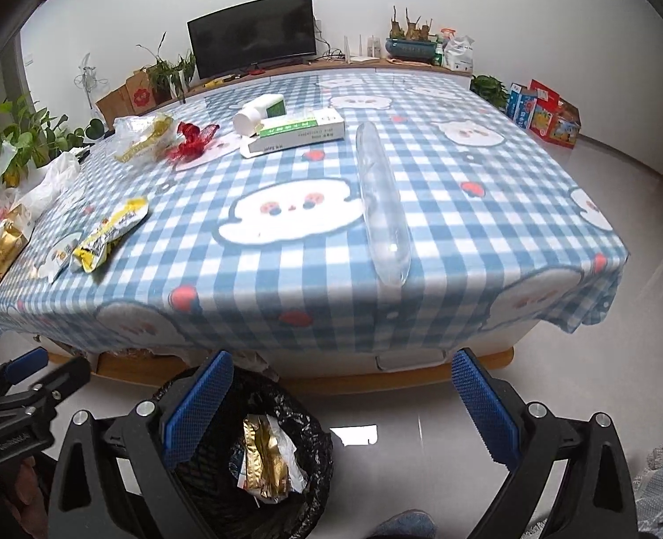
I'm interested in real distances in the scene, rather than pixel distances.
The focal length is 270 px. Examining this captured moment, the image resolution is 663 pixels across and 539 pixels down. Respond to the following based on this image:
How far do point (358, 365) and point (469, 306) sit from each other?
9.25 inches

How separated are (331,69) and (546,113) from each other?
1501 mm

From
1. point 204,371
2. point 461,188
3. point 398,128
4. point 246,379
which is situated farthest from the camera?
point 246,379

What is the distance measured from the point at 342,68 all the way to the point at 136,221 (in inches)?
56.09

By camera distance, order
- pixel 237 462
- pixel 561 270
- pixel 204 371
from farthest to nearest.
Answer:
pixel 237 462, pixel 561 270, pixel 204 371

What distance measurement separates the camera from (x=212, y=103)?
481 mm

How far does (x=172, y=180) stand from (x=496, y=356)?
0.556 m

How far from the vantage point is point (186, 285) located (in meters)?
0.171

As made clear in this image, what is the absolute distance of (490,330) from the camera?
22.1cm

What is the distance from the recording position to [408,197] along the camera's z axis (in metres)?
0.209

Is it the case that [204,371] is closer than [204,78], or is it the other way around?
[204,371]

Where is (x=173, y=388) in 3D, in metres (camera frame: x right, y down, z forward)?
(-0.055, 0.041, 0.076)

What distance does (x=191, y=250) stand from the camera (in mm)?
192

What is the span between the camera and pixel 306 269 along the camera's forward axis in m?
0.171

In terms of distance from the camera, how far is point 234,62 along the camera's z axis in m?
1.191

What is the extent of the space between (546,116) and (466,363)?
215.6cm

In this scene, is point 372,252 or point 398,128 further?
point 398,128

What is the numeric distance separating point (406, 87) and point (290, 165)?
14.34 inches

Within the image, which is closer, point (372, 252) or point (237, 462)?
point (372, 252)

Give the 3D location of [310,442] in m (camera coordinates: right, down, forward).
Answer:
(-0.026, 0.199, 0.270)

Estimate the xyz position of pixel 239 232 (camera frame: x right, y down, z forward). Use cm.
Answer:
(-7.1, -2.9, 19.9)

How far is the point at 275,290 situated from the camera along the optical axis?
165mm

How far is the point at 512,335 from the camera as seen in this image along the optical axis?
34.3cm
